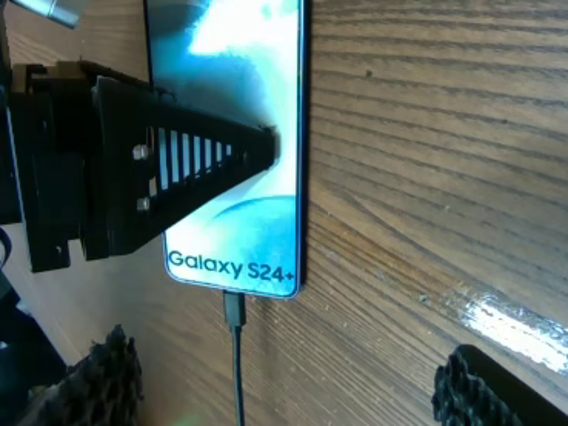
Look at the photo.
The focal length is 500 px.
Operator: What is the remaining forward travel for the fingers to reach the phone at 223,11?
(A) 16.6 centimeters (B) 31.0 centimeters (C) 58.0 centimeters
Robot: A
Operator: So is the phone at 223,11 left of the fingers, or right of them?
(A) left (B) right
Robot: A
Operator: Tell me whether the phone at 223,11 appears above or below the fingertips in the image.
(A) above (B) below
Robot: A
